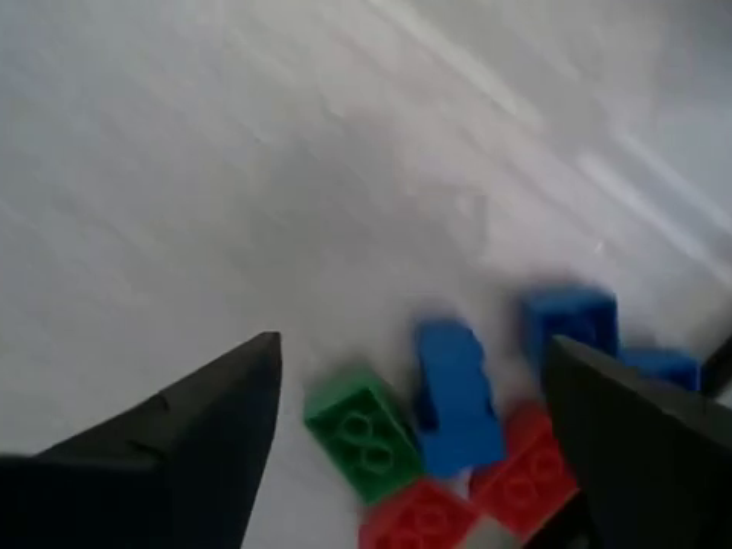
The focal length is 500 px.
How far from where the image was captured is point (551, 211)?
0.684ft

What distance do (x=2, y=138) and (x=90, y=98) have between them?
41 millimetres

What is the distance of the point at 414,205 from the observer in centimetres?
20.7

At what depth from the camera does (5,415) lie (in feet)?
0.742

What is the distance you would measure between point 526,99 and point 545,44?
21 millimetres

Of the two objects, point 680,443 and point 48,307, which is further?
point 48,307

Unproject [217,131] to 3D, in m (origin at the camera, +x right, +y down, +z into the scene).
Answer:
(-0.060, -0.057, 0.199)

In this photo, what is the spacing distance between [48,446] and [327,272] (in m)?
0.156

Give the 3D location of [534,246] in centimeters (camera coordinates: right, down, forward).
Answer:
(7.2, -1.2, 21.2)

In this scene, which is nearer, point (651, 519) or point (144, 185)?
point (651, 519)

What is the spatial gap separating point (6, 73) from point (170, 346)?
12.6 centimetres

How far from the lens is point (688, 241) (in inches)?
8.34

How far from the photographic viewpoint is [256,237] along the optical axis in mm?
209

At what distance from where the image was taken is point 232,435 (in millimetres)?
78

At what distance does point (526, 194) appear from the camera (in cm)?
20.6

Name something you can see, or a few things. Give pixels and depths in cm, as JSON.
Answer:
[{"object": "green block", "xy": [362, 436], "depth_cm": 20.5}, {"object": "red block", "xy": [529, 467], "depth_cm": 21.3}]

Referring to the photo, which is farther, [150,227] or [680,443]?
[150,227]

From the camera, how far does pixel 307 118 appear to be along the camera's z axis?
0.649 feet
